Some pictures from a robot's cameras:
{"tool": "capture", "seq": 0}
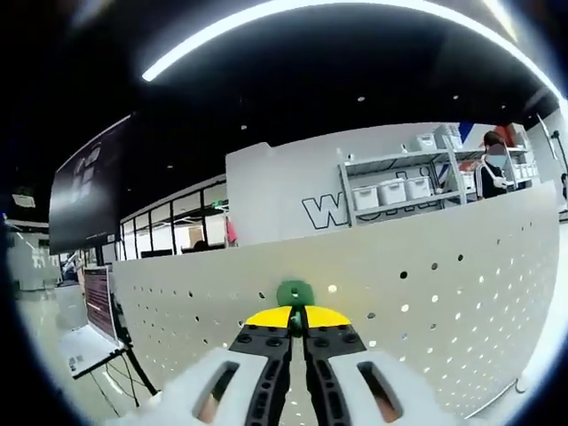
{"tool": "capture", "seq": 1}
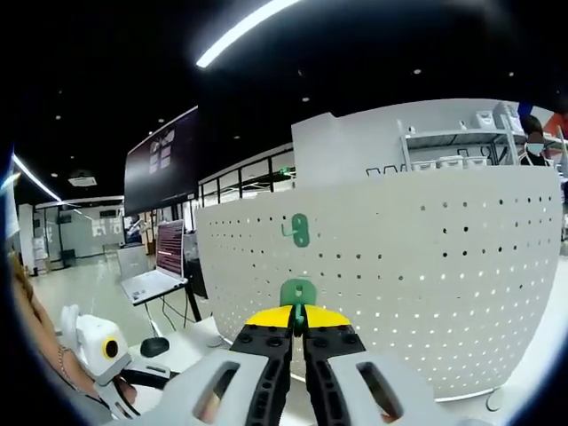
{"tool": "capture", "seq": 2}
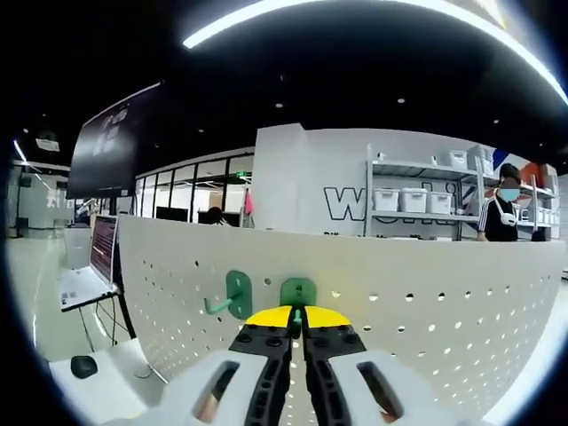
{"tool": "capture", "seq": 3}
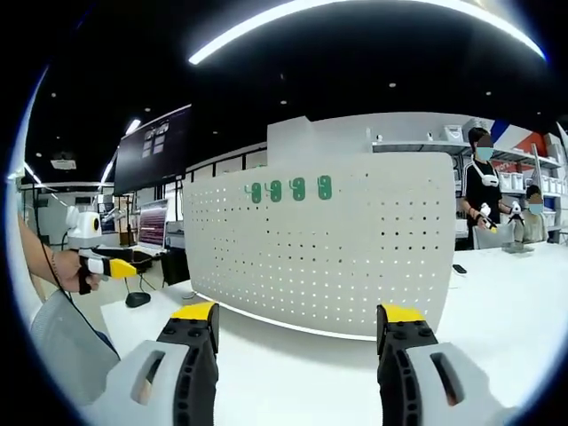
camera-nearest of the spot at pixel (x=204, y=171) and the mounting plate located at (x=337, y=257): the mounting plate located at (x=337, y=257)
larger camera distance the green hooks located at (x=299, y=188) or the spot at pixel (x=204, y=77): the spot at pixel (x=204, y=77)
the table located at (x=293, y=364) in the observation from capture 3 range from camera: 27 cm
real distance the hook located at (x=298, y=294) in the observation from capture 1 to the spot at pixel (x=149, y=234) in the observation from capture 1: 492 cm
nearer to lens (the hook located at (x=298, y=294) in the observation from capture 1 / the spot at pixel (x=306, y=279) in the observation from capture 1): the hook located at (x=298, y=294) in the observation from capture 1
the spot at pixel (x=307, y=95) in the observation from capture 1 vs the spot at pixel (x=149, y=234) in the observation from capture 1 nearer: the spot at pixel (x=307, y=95) in the observation from capture 1
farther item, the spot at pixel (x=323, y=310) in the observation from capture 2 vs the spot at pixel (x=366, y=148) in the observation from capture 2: the spot at pixel (x=366, y=148) in the observation from capture 2
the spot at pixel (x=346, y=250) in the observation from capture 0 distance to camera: 12 cm
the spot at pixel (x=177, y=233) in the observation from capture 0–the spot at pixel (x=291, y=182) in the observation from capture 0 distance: 296 cm
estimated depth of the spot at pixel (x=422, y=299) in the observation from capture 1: 17 cm
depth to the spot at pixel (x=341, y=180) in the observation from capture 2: 254 cm
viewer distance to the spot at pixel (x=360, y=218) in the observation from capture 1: 21 cm
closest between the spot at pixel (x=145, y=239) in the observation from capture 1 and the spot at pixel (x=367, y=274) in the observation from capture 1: the spot at pixel (x=367, y=274) in the observation from capture 1
